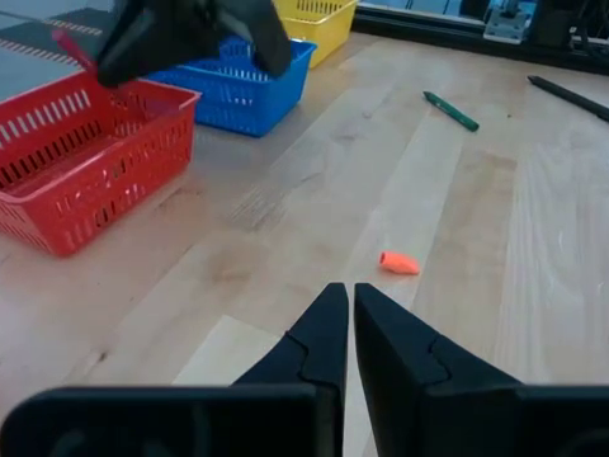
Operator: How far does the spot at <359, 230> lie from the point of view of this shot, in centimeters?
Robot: About 28.1 cm.
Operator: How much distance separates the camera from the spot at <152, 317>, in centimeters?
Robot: Around 22.2 cm.
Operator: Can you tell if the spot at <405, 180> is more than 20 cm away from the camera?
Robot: Yes
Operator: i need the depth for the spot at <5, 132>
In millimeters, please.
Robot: Maybe 288 mm.
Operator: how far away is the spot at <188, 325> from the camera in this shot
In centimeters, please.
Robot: It's 21.9 cm away.
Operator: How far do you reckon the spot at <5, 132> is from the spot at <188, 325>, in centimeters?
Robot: About 20.0 cm.
